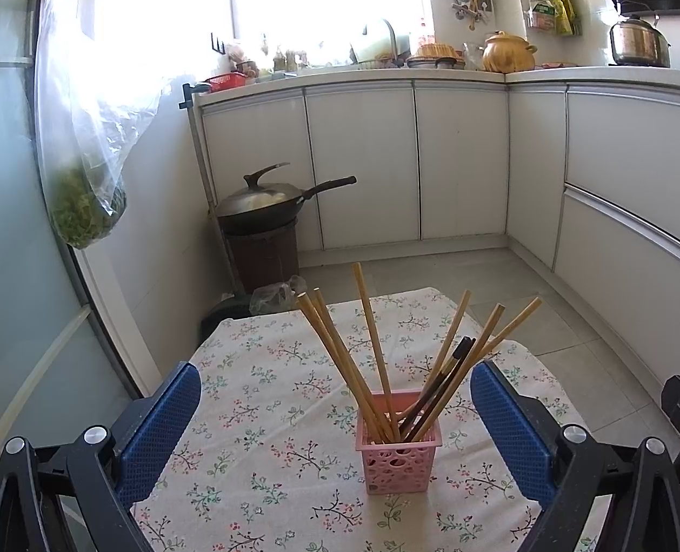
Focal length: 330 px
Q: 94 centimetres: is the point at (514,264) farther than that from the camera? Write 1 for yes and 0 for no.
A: 1
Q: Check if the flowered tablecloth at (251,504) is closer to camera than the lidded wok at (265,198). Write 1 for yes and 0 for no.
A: 1
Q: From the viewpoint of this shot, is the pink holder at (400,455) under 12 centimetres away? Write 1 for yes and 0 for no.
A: 0
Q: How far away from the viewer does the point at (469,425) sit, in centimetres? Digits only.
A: 37.4
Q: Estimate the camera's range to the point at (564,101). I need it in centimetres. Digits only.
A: 74.7
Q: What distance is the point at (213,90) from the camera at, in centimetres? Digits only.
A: 110.4
